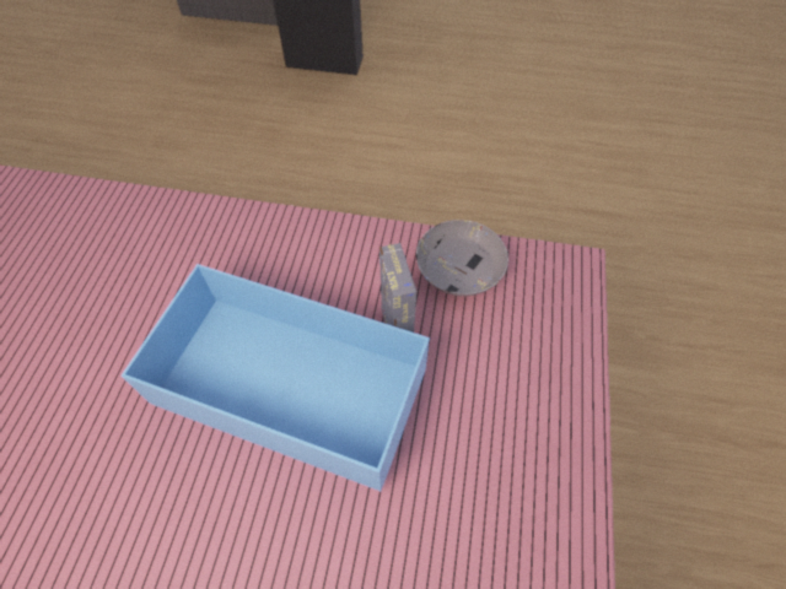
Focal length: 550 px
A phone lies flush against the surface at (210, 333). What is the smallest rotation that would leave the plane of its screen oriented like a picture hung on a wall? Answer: 90 deg.
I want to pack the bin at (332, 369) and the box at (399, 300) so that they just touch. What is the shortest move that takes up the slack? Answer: 0.4 cm.
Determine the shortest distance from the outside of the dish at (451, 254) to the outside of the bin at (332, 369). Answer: 8.5 cm.
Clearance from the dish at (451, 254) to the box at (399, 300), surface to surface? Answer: 3.7 cm.
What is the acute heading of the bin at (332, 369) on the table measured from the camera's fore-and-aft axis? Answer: 70 deg.
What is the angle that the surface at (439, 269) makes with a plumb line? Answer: 90 deg.
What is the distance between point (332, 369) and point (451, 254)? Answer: 19.7 cm.
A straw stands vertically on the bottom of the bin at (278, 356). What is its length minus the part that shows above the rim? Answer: 6.7 cm.
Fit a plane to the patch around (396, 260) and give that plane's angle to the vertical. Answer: 90 deg.
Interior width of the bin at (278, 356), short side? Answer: 12.6 cm.
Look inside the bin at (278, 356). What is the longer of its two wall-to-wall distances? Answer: 24.4 cm.
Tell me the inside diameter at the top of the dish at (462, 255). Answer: 10.1 cm.
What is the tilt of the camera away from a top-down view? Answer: 32 deg.
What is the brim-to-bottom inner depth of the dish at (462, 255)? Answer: 2.0 cm.
